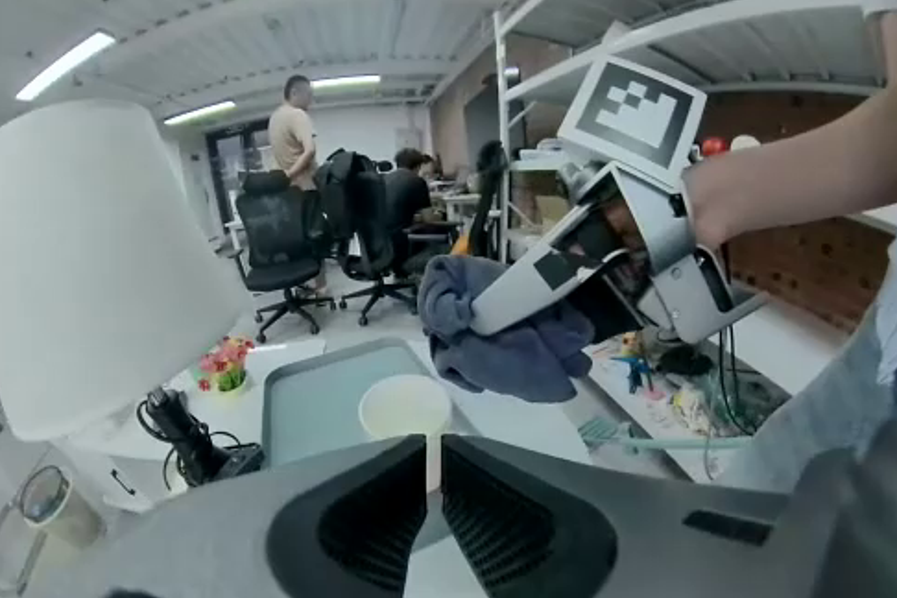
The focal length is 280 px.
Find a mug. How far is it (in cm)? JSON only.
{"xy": [406, 405], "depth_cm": 24.2}
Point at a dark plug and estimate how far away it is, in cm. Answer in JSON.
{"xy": [189, 440], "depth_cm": 19.6}
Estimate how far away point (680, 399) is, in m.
0.85
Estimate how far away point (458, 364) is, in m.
0.18
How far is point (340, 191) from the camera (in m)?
1.49
